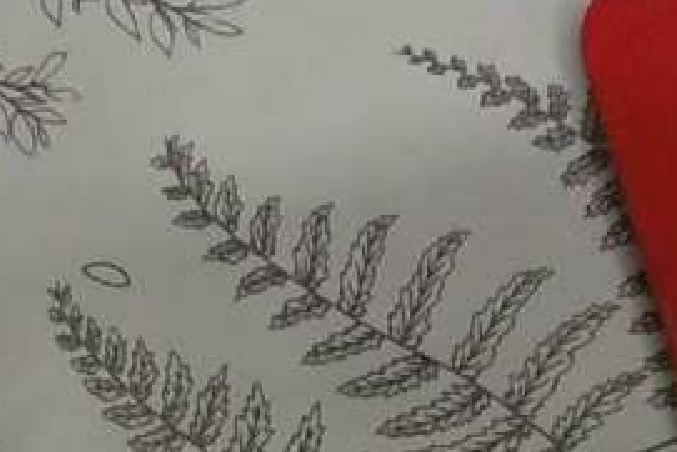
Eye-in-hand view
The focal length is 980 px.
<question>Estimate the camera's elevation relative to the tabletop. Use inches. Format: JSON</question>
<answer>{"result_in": 4.1}</answer>
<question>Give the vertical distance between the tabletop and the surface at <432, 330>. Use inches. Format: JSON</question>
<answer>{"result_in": 0.0}</answer>
